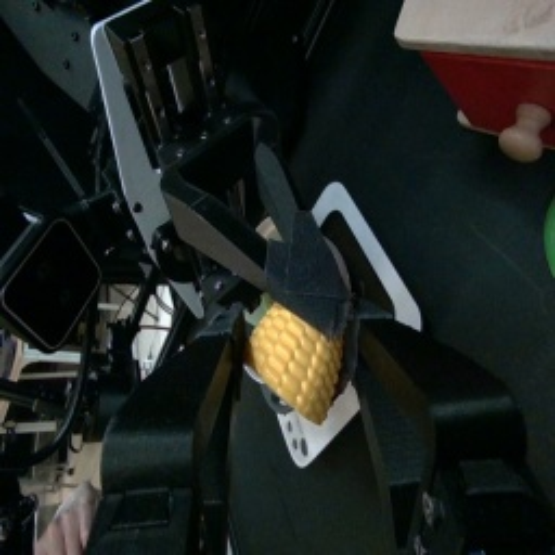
From the lens, the spot at (488, 204) is about 283 mm away.
The range from the camera to the spot at (408, 504) is 100 mm.
Ranking the spot at (430, 224) and the spot at (475, 458) by depth, the farther comes out as the spot at (430, 224).
The 3D distance between the spot at (330, 328) and the spot at (408, 504) comes to 46 mm.
Between the spot at (397, 484) and the spot at (358, 499), the one that comes first in depth is the spot at (397, 484).
The image puts the spot at (330, 328) at a depth of 119 mm.
